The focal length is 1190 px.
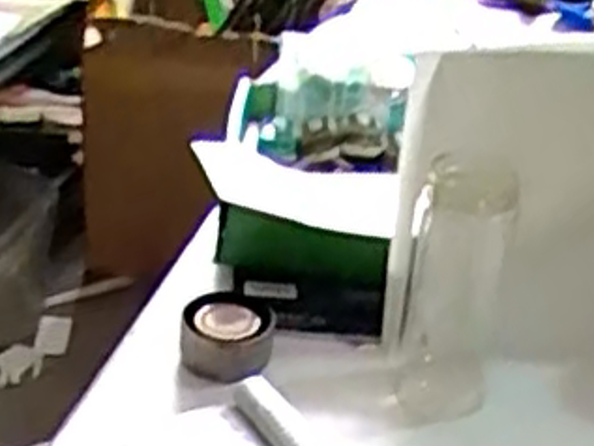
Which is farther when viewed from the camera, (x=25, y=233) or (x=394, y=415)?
(x=25, y=233)

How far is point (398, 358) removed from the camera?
800 millimetres

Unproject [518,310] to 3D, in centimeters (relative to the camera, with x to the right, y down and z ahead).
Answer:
(14.7, 5.8, 78.4)

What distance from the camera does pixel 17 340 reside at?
1843 mm

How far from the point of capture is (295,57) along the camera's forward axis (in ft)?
3.762

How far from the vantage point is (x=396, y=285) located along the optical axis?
2.619 ft

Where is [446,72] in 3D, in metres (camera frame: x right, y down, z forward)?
(0.095, -0.096, 0.754)

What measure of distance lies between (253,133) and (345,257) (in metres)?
0.214

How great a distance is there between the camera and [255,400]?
745 mm

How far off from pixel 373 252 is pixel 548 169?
0.546 ft

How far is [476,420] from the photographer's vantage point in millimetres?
766

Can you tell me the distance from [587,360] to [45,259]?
128.6 centimetres

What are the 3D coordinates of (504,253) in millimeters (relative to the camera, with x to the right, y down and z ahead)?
(132, 20, 750)

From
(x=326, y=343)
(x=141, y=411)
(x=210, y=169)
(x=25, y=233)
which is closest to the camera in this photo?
(x=141, y=411)

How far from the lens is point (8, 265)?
6.132ft

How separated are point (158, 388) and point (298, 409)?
3.68 inches

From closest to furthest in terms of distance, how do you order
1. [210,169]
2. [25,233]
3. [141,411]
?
[141,411] → [210,169] → [25,233]

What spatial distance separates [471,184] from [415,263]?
64 mm

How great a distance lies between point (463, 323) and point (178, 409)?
191 millimetres

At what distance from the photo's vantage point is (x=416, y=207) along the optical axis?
756mm

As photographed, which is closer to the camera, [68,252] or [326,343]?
[326,343]

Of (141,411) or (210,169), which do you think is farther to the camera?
(210,169)

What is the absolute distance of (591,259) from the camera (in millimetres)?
781
